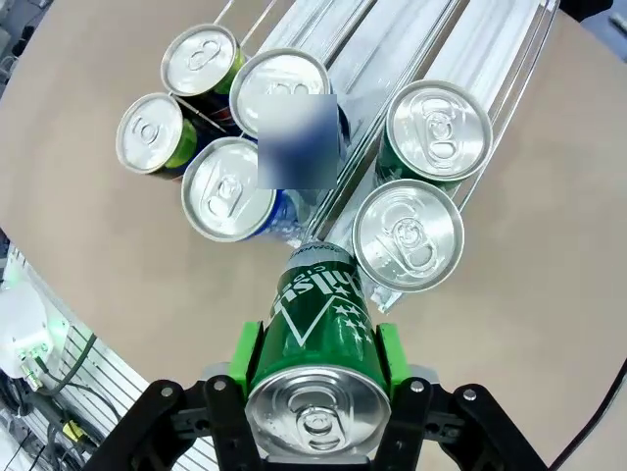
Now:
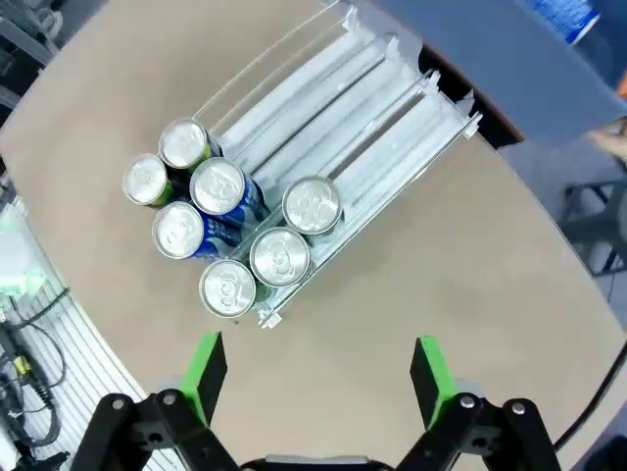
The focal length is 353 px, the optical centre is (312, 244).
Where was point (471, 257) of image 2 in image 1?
[604, 154]
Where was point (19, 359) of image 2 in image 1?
[67, 426]
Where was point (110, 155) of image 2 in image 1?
[100, 145]
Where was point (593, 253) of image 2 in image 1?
out of view
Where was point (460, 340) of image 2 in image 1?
[616, 261]
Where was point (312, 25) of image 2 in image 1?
out of view
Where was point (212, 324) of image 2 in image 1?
hidden
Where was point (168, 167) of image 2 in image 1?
[181, 99]
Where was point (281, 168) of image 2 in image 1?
[344, 85]
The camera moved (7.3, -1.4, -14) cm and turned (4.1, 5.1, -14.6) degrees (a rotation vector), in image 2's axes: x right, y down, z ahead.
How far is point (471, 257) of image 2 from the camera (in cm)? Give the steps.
Same point in image 1: (604, 154)
Lens distortion: too large to triangulate
Depth ≈ 42.6 cm
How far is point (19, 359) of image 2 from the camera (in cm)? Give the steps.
Same point in image 1: (67, 426)
Lens distortion: too large to triangulate
Depth ≈ 56.5 cm
